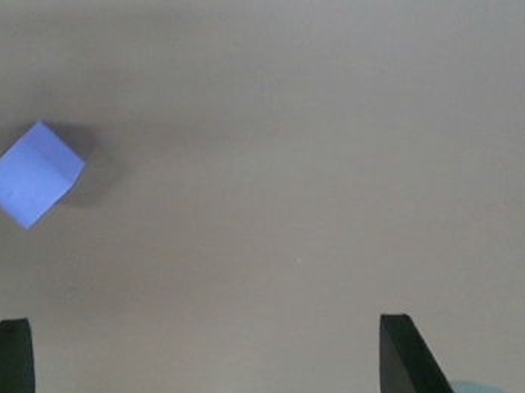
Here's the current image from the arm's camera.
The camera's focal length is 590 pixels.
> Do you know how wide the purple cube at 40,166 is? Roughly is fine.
77 millimeters
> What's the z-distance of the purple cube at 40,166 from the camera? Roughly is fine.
507 millimeters
